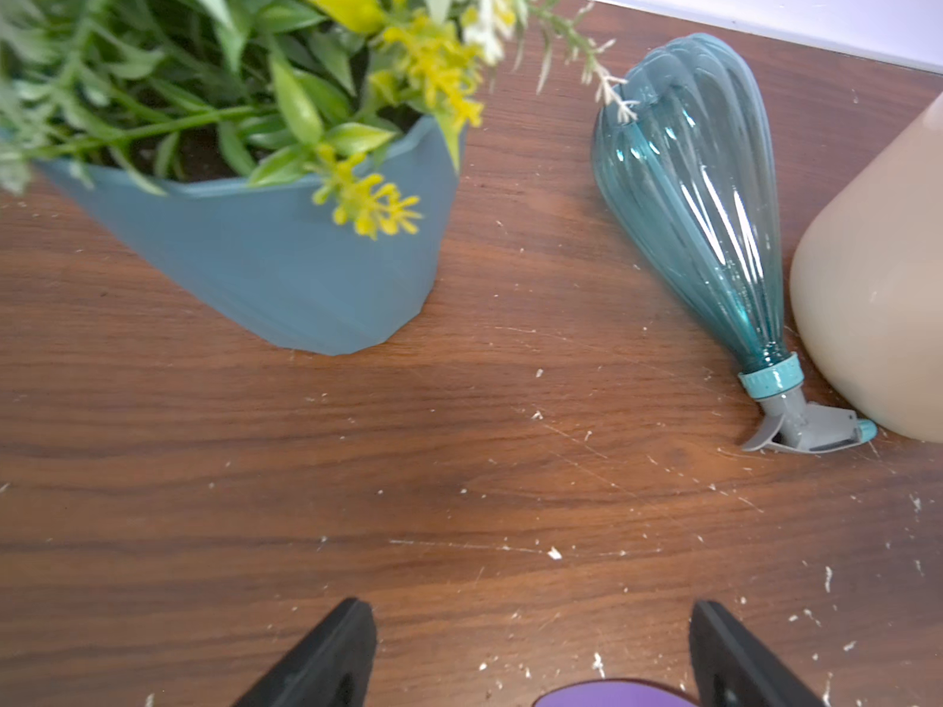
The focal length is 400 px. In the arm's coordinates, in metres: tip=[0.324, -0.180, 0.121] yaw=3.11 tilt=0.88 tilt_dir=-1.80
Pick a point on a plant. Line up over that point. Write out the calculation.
Plant: pixel (96, 78)
Spot straight below the gripper: (474, 580)
Offset right in the picture ≈ -0.097 m
Offset up in the picture ≈ 0.093 m
Picture right, in the arm's axes = (cos(yaw), sin(yaw)) = (cos(3.11), sin(3.11)) = (-1.000, 0.032)
Picture up, in the arm's axes = (-sin(yaw), cos(yaw)) = (-0.032, -1.000)
Move = offset right × picture right + offset up × picture up = -0.097 × (-1.000, 0.032) + 0.093 × (-0.032, -1.000) = (0.094, -0.096) m
Goal = tip + move = (0.324, -0.180) + (0.094, -0.096) = (0.418, -0.276) m
Distance to move = √(0.094² + (-0.096)²) = 0.134 m
Lined up before the move (within 0.02 m)? 0.134 ≥ 0.02, so no
